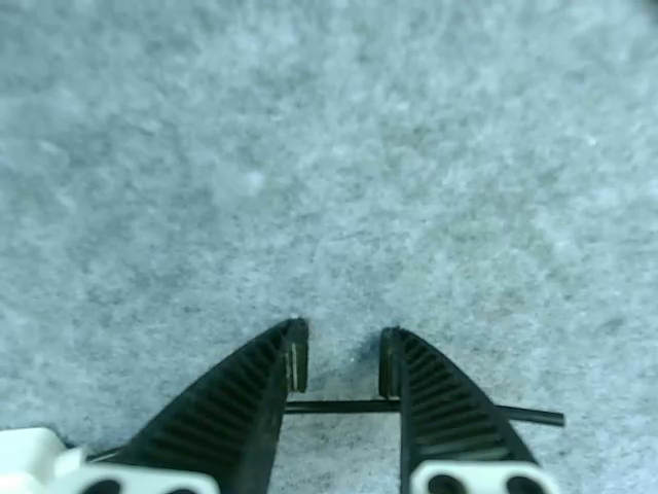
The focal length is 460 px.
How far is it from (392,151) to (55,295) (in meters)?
0.084

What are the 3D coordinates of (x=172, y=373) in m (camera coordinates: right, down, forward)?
(-0.045, 0.033, 0.124)

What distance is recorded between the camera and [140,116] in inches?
3.46

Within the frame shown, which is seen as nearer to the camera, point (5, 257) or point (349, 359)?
point (5, 257)

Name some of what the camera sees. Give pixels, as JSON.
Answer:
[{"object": "thin black cord", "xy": [514, 415]}]

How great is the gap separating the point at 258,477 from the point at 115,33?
0.082 m

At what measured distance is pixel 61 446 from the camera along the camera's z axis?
13.6 centimetres

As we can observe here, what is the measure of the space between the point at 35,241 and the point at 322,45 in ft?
0.242

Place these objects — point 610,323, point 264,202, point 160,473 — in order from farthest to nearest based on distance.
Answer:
point 610,323
point 264,202
point 160,473

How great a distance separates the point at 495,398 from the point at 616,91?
3.40 inches

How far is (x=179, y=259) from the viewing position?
0.344ft

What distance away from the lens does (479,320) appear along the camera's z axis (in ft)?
0.385

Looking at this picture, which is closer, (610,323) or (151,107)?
(151,107)

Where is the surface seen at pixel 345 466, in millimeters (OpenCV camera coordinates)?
(1, 70, 148)

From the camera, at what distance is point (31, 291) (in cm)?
10.7

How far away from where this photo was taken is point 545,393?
13.3 centimetres

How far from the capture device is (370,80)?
0.086m

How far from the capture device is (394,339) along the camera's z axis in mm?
112
